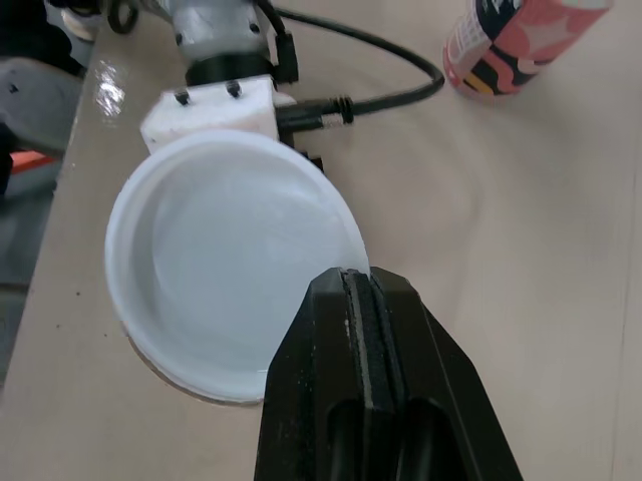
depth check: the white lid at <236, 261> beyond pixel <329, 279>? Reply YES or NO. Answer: YES
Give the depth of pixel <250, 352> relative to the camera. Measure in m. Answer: Approximately 0.103 m
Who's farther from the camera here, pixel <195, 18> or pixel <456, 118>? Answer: Pixel <456, 118>
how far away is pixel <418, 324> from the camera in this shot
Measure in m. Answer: Approximately 0.068 m
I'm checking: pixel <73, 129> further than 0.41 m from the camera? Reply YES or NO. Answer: NO
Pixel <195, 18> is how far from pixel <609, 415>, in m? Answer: Approximately 0.340 m
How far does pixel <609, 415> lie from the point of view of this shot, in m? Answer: Approximately 0.257 m
